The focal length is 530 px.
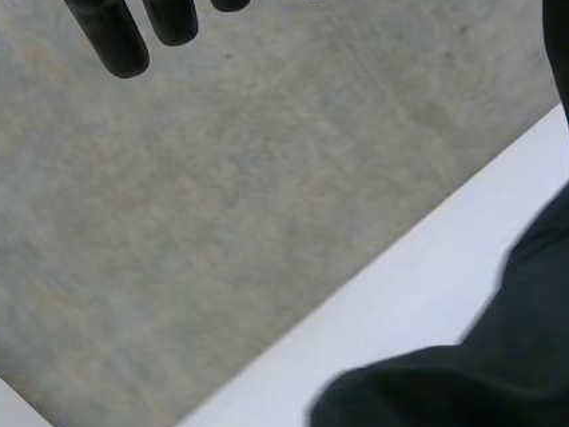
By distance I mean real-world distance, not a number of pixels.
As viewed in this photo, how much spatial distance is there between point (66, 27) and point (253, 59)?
20.4 cm

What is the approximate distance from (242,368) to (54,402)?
21.8 centimetres

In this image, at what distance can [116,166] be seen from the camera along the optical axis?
607 mm

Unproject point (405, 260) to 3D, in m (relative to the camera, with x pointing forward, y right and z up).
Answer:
(0.636, 0.148, -0.058)

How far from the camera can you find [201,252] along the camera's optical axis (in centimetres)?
64.2

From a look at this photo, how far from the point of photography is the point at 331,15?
2.040ft

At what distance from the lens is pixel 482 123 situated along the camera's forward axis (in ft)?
2.236

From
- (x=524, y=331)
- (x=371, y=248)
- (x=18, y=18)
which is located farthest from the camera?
(x=371, y=248)

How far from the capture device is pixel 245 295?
2.167 feet

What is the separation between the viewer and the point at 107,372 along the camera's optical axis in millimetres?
646

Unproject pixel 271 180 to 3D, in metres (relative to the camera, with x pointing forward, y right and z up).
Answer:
(0.643, -0.015, 0.041)

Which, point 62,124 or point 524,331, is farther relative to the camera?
point 62,124

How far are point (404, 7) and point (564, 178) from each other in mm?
284

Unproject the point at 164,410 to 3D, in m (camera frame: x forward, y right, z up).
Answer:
(0.667, -0.145, -0.240)

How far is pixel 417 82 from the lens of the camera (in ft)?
2.150

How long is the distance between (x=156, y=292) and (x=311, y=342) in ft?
0.631

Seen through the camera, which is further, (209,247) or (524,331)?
(209,247)

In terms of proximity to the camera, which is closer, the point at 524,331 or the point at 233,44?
the point at 524,331

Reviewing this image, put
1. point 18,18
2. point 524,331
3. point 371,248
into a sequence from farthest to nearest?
point 371,248 > point 18,18 > point 524,331

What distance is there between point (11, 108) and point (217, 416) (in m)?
0.414

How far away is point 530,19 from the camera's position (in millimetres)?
670

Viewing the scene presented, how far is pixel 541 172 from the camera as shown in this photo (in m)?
0.592

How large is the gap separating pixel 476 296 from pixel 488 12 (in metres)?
0.383
